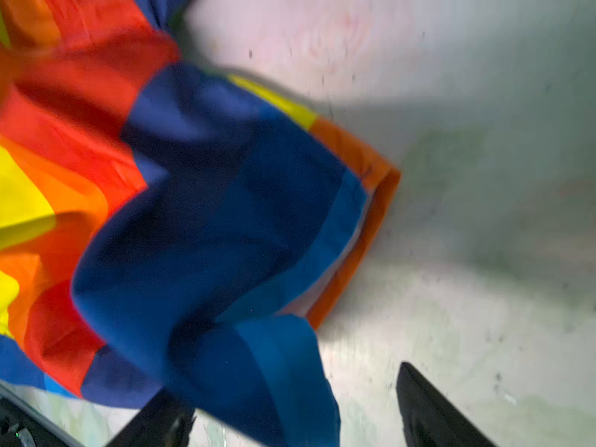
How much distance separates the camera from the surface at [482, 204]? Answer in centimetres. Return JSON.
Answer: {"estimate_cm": 13.2}
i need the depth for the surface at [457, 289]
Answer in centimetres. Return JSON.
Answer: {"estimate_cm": 13.9}
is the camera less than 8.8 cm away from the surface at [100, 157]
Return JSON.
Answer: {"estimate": false}
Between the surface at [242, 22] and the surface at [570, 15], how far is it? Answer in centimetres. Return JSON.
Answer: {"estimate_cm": 16.9}
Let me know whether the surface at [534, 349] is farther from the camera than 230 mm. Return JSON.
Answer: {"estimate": false}
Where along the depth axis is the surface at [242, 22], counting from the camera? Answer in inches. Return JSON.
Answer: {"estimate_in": 6.7}
